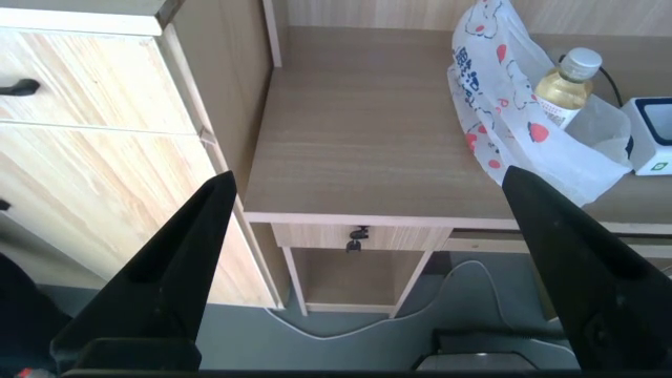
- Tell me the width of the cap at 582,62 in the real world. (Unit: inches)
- 1.4 inches
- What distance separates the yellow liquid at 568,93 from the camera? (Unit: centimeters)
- 39.3 centimeters
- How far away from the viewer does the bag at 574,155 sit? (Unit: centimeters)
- 39.5 centimeters
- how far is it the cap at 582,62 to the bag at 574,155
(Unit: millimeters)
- 101 millimeters
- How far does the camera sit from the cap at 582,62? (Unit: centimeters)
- 37.1 centimeters
